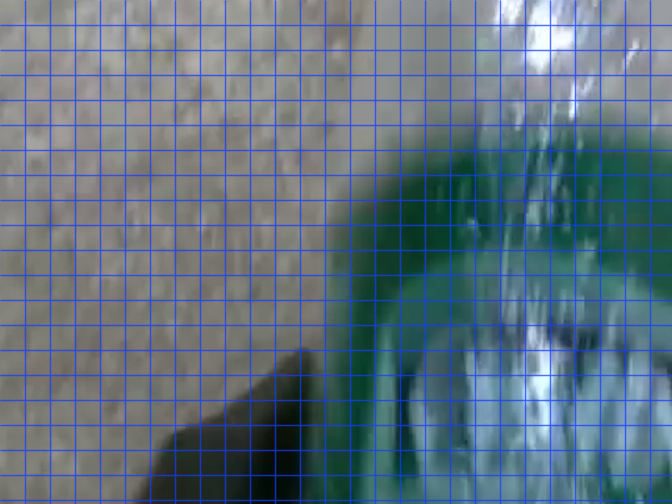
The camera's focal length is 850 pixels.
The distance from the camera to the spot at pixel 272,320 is 136 mm.
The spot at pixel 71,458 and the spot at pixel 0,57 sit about 51 mm from each other.
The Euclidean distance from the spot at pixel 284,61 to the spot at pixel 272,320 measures 36 mm.
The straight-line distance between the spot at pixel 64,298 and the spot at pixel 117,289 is 8 mm.
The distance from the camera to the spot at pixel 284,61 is 150 mm.
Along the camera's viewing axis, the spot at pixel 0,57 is 145 mm out.
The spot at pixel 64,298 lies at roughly 134 mm from the camera.
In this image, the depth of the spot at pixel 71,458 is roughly 127 mm.
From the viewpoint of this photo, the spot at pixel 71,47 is 147 mm away.
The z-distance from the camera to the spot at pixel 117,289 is 135 mm.
